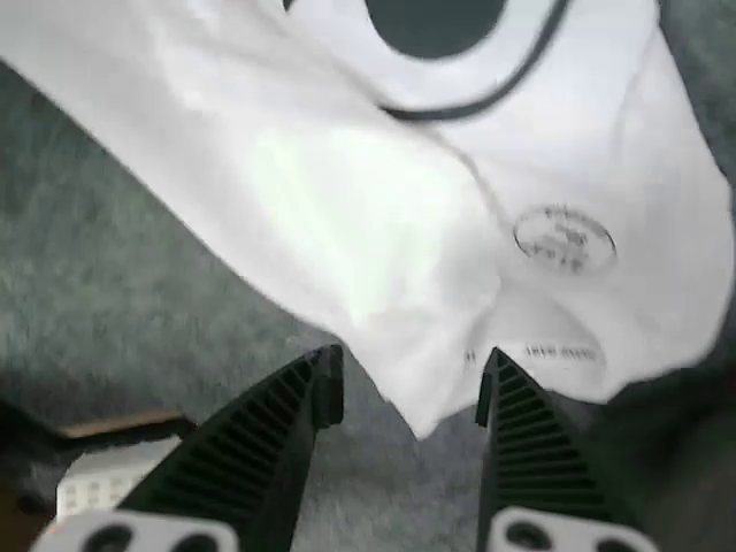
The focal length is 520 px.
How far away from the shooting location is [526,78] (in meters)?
0.166

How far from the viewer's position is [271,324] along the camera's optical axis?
209 millimetres

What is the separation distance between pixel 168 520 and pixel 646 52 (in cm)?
17.8

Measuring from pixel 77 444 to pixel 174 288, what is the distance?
98 millimetres

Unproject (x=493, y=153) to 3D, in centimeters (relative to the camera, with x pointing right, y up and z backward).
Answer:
(3.9, 4.2, -17.7)

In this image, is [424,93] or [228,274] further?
[228,274]

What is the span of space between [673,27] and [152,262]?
0.644ft

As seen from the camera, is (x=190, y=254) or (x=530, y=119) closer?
(x=530, y=119)

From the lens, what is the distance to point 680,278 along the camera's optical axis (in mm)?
191

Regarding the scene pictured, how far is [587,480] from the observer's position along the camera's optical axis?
87mm

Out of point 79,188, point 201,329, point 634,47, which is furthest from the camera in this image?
point 201,329

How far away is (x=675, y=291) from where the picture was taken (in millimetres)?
193

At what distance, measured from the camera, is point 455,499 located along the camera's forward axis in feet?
0.819

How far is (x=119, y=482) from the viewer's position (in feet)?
0.734

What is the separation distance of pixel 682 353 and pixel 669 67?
107 mm

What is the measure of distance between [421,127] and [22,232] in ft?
0.501

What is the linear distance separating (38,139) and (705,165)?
0.228 metres

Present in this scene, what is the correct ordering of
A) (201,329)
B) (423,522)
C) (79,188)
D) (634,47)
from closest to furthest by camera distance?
1. (634,47)
2. (79,188)
3. (201,329)
4. (423,522)

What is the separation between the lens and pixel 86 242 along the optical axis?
0.641 ft

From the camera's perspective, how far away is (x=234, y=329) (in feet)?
0.692

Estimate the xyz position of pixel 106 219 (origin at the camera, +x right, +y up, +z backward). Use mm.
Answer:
(-100, 21, -191)

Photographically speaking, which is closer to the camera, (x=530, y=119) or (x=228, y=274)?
(x=530, y=119)

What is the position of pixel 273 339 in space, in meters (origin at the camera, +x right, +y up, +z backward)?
(-0.044, -0.026, -0.212)
